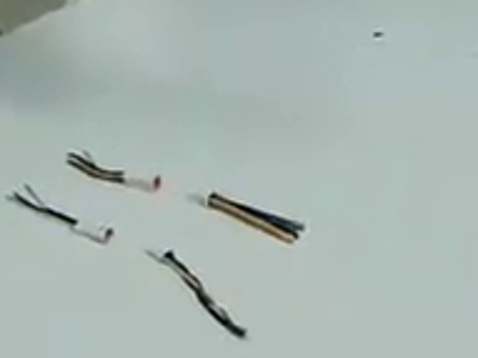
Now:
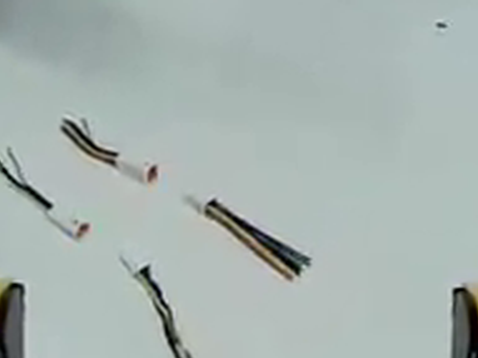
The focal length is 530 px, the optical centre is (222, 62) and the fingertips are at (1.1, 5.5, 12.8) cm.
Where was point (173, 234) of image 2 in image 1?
[185, 224]
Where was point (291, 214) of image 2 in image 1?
[280, 195]
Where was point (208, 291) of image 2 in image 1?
[226, 261]
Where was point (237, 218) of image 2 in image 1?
[237, 204]
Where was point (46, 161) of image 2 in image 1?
[61, 188]
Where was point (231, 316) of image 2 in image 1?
[248, 276]
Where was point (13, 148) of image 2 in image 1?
[29, 183]
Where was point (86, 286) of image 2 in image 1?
[121, 275]
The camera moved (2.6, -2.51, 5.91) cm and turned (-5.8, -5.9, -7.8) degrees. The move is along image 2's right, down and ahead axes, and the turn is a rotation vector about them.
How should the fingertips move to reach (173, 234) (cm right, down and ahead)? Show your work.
In image 1: (185, 224)
Lens distortion: small
With the camera's turn undone = (185, 224) rotated by (5.8, 5.9, 7.8) degrees = (222, 164)
Disparity in y = 164 - 234 = -70 px
Pixels from centre = 164 - 62 = 102 px
Depth = (focal length · move down - pixels from centre · move ahead) / disparity = (530 · (-2.51) - 102 · 5.91) / (-70) = (-1330.3 - 602.82) / (-70) = -1933.12 / (-70) = 27.6 cm
Right of the camera ≈ -2.7 cm
Down from the camera ≈ 9.3 cm
Offset = (right, down, depth) - fingertips = (-2.7, 9.3, 27.6) - (1.1, 5.5, 12.8) = (-3.8, 3.8, 14.8) cm
Between the fingers? no
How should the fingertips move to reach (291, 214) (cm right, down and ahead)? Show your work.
In image 1: (280, 195)
Lens distortion: small
With the camera's turn undone = (280, 195) rotated by (5.8, 5.9, 7.8) degrees = (319, 151)
Disparity in y = 151 - 214 = -63 px
Pixels from centre = 151 - 62 = 89 px
Depth = (focal length · move down - pixels from centre · move ahead) / disparity = (530 · (-2.51) - 89 · 5.91) / (-63) = (-1330.3 - 525.99) / (-63) = -1856.29 / (-63) = 29.5 cm
Right of the camera ≈ 4.0 cm
Down from the camera ≈ 8.8 cm
Offset = (right, down, depth) - fingertips = (4.0, 8.8, 29.5) - (1.1, 5.5, 12.8) = (2.9, 3.3, 16.7) cm
Between the fingers? no
